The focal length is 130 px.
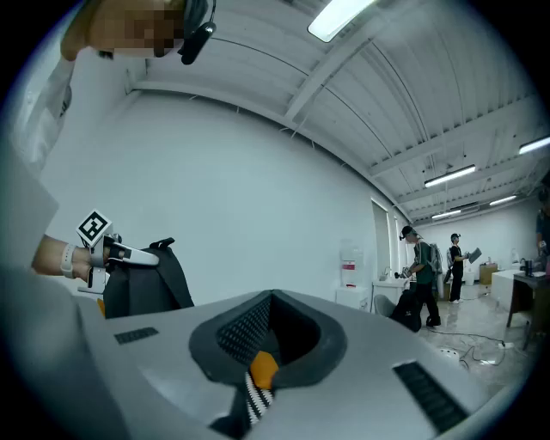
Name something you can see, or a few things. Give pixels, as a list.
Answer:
- backpack (142, 279)

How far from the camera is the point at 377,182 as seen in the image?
2.135m

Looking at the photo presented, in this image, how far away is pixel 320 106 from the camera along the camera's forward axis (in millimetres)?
1170

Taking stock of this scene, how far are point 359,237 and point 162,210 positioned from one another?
228.7 centimetres

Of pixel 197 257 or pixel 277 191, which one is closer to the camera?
pixel 197 257

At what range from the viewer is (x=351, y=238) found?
1620 millimetres

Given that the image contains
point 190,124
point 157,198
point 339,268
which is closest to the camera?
point 157,198

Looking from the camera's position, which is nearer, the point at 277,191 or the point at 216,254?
the point at 216,254

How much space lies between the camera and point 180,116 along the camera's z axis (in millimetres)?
882

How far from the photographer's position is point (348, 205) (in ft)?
5.671

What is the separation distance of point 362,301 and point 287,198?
132.2 cm

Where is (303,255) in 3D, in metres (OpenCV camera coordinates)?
(0.271, 0.325, 1.199)

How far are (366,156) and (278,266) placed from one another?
7.352ft

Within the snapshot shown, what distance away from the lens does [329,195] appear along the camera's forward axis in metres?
1.559

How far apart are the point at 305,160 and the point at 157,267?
1660mm

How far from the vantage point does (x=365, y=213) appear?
196.4 centimetres

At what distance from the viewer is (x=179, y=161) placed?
2.763 feet

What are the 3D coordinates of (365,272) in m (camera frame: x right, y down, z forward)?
(1.378, 0.783, 1.674)
